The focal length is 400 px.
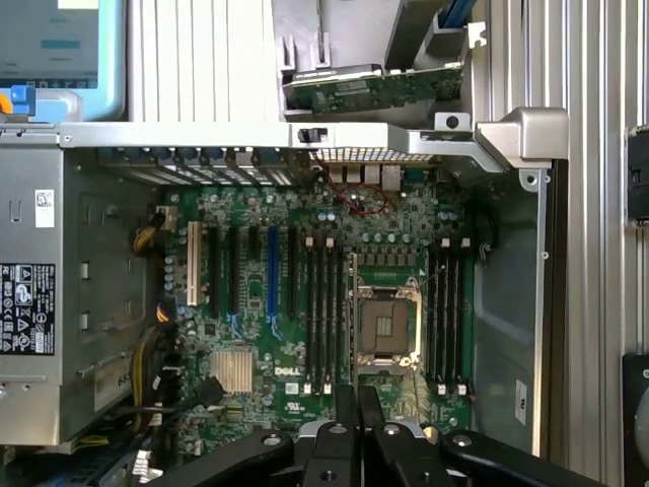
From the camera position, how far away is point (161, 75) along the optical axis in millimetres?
435

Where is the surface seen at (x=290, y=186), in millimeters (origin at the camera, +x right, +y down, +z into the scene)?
(-35, -64, 416)

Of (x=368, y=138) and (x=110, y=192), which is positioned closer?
(x=368, y=138)

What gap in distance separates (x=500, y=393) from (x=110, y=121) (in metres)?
0.461

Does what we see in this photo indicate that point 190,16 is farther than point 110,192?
Yes

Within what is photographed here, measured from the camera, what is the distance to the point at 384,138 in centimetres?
26.2

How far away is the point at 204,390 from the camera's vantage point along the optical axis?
36.4 cm

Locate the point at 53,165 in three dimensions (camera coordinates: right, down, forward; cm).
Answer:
(-18.6, -5.7, 27.2)

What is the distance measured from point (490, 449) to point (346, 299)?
1.069ft

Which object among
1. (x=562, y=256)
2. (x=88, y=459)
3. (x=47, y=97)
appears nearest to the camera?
(x=562, y=256)

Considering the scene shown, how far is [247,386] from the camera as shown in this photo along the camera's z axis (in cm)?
41.4

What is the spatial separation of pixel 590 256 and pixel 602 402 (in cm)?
15.7

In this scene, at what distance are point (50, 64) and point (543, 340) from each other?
1.690ft

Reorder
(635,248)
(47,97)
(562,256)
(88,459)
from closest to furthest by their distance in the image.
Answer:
(562,256) → (47,97) → (88,459) → (635,248)

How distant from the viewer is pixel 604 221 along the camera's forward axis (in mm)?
422

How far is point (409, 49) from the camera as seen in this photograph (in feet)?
1.252

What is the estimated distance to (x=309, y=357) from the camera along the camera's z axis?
414mm

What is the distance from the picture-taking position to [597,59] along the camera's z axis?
0.423 m

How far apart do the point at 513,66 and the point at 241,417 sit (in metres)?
0.475

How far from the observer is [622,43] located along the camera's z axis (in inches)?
16.61

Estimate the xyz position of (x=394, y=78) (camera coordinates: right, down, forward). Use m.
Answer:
(0.062, -0.147, 0.345)

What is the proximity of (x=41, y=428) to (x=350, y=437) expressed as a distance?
0.286 metres

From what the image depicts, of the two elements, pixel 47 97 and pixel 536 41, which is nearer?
pixel 47 97
